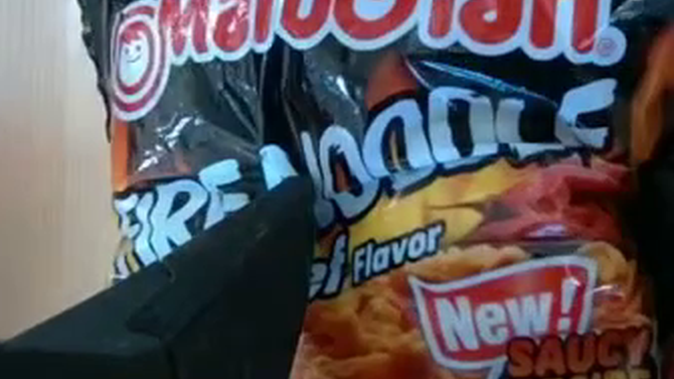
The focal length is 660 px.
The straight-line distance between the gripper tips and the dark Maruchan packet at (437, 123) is 3 cm.
